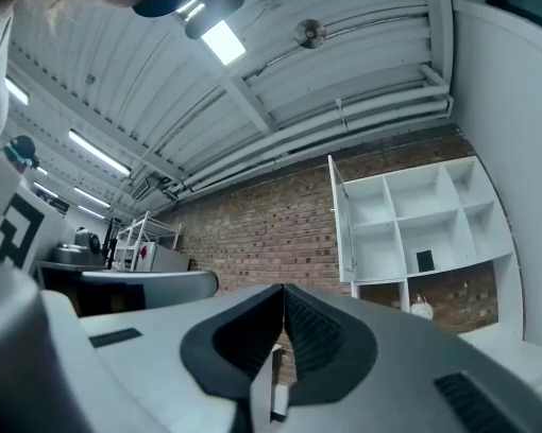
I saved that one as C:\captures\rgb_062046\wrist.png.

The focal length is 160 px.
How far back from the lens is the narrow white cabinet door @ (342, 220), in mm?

705 millimetres

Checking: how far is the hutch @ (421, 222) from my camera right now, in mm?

739 millimetres

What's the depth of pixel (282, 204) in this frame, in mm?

1639 millimetres

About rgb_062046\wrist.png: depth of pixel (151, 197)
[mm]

3005 millimetres

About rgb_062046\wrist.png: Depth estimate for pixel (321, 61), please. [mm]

995 millimetres

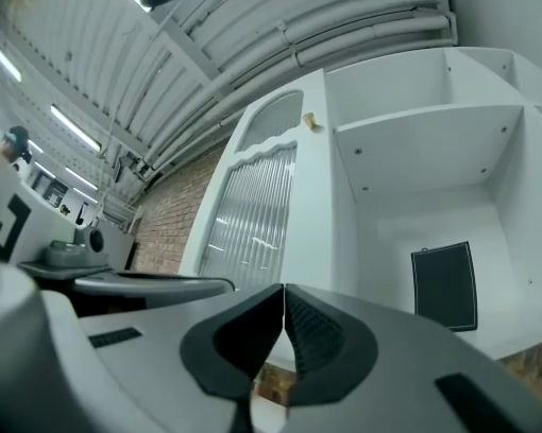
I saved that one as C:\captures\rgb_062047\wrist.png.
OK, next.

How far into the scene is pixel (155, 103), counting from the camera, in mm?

1497 millimetres

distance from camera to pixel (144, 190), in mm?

2877 millimetres

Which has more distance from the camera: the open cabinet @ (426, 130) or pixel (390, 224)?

Pixel (390, 224)

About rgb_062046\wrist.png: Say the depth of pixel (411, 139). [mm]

1078 millimetres

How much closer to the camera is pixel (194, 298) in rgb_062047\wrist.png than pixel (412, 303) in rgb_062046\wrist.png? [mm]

508 millimetres

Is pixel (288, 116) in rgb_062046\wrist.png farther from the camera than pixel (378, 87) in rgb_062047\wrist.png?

Yes

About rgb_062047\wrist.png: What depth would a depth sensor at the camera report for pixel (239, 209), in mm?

285 millimetres

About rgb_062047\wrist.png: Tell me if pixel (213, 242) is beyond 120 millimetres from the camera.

Yes

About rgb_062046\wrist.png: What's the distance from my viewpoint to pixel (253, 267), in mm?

1542 millimetres

